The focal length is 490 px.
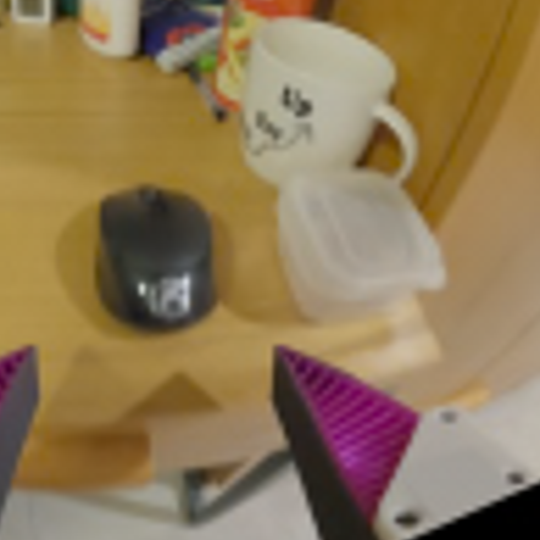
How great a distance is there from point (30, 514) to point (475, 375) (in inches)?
32.61

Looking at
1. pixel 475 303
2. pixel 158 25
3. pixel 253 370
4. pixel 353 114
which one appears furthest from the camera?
pixel 475 303

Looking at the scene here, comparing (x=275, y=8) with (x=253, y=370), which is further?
(x=275, y=8)

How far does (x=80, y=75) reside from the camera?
0.362 metres

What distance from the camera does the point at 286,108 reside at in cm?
27.3

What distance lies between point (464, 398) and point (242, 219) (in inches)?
29.25

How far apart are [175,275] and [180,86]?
8.79 inches

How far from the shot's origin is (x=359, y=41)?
31.4cm

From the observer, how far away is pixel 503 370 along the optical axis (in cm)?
82.6

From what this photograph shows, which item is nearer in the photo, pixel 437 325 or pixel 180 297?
pixel 180 297

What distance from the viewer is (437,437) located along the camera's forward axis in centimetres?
10.8

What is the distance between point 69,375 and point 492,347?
1.932ft

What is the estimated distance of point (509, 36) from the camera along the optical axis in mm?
204

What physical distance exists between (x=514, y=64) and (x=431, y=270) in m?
0.114

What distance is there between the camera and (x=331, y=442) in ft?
0.372

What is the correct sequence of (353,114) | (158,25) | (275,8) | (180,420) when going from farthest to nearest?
(158,25) > (275,8) > (353,114) > (180,420)

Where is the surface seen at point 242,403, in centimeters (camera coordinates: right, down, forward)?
(-1.1, 6.4, 22.8)

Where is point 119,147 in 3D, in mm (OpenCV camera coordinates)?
(-102, -84, 316)

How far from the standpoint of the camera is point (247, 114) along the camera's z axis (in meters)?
0.306

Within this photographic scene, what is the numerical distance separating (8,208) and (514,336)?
2.178ft

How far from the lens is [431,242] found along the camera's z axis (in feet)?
0.879

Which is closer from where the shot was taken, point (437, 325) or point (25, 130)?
point (25, 130)

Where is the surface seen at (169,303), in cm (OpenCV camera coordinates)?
(-4.5, 1.6, 22.2)
